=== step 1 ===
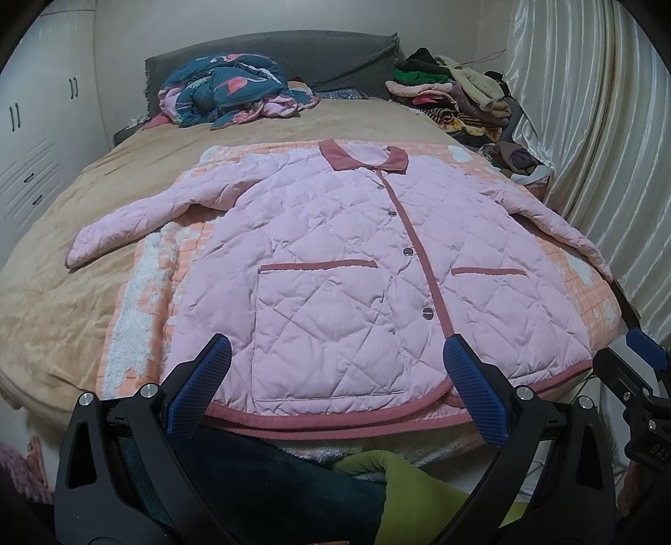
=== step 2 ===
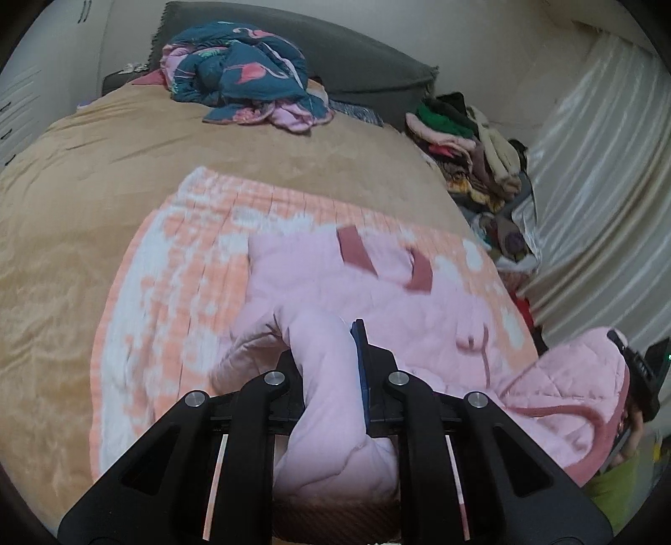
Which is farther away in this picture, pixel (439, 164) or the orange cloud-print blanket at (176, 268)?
pixel (439, 164)
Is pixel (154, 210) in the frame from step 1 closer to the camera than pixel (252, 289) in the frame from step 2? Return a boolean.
False
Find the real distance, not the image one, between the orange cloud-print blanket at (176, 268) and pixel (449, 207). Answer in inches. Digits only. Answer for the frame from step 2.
40.5
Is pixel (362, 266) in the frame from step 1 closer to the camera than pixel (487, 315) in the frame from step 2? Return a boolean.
True
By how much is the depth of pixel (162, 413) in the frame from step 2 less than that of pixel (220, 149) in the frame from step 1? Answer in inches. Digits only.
19.4
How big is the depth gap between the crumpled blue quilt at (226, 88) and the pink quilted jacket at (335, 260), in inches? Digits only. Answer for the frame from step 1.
25.7
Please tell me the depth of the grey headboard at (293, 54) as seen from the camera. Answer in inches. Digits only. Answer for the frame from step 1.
59.7
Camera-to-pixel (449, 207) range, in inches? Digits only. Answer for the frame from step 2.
40.1
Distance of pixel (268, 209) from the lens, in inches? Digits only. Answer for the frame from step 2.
21.4
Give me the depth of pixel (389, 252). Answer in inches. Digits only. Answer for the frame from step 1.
13.4
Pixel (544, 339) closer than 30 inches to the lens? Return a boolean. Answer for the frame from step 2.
False
